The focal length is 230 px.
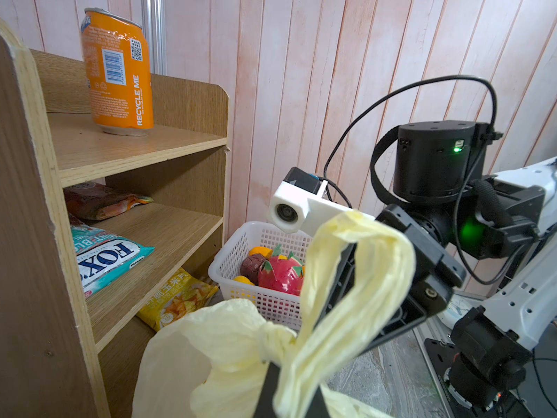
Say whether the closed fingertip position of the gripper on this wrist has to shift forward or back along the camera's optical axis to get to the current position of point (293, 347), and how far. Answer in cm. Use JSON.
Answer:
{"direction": "back", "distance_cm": 1.7}

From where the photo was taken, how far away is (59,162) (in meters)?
0.179

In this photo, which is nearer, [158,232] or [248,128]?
[158,232]

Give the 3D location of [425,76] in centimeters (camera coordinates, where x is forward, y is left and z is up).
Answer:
(54.1, -34.5, 28.9)

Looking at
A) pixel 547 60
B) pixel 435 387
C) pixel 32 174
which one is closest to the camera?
pixel 32 174

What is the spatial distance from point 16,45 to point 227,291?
388mm

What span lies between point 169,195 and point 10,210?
0.339 meters

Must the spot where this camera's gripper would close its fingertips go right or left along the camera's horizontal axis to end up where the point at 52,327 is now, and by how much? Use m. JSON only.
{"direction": "left", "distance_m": 0.191}

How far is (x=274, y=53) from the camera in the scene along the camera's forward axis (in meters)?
0.589

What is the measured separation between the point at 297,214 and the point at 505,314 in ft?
1.211

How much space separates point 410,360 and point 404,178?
410 mm

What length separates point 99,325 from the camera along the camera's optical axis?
0.237 meters

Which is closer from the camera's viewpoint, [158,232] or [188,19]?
[158,232]

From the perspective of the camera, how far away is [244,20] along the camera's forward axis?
1.900 ft

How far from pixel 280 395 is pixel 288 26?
67.6 cm

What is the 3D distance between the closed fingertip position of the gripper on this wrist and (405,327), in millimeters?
93

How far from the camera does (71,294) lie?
0.610 ft

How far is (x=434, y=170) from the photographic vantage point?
0.188 metres

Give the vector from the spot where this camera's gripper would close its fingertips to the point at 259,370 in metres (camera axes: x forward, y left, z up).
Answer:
(0.000, 0.011, -0.007)

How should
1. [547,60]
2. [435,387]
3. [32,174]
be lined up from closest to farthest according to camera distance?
[32,174], [435,387], [547,60]

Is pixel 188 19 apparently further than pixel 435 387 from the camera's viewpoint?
Yes

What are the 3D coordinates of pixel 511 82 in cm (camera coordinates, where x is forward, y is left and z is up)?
(50.9, -52.3, 26.6)

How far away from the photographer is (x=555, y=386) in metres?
0.419

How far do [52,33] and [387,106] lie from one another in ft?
2.207

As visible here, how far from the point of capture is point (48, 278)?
18.2cm

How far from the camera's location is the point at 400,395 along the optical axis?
0.378 meters

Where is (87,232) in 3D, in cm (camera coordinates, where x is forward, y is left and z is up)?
(30.7, 24.0, -2.8)
